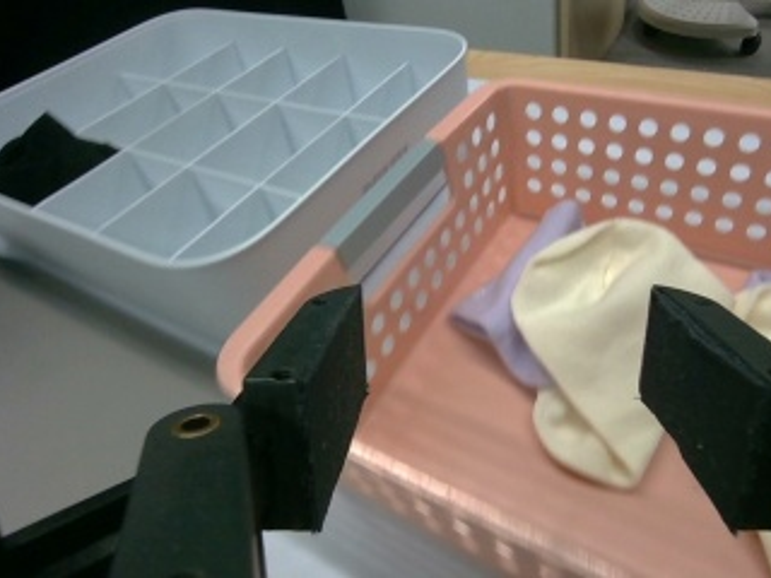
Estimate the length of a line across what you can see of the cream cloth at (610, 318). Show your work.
True size ≈ 10.6 cm
Edge pixels: (545, 447), (658, 227)
Apparent size = √((658 - 545)² + (447 - 227)²) = 247 px
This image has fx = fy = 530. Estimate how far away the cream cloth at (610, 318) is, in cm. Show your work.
Distance = focal length × true size / apparent size = 530 × 10.6 / 247 = 22.7 cm
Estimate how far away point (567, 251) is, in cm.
23.5
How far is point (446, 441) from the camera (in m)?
0.23
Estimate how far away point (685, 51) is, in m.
1.69
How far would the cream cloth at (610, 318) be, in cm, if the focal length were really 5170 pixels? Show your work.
Distance = focal length × true size / apparent size = 5170 × 10.6 / 247 = 221.9 cm
